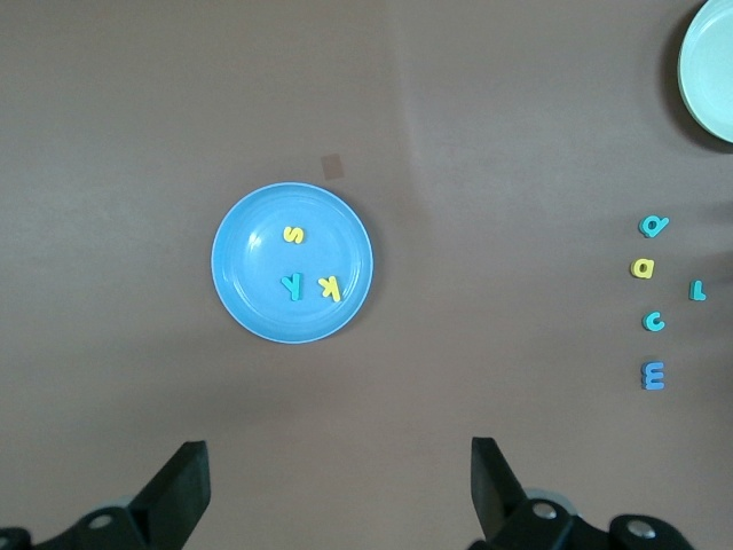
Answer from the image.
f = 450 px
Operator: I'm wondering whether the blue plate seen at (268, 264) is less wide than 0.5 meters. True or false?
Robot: True
